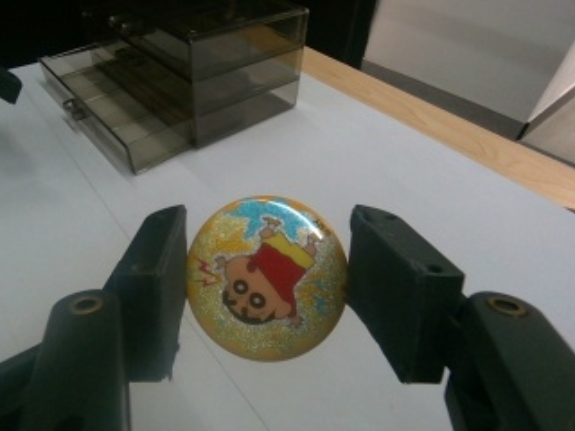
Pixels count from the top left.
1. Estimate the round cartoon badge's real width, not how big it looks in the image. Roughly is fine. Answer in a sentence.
The round cartoon badge measures 4 centimeters across.
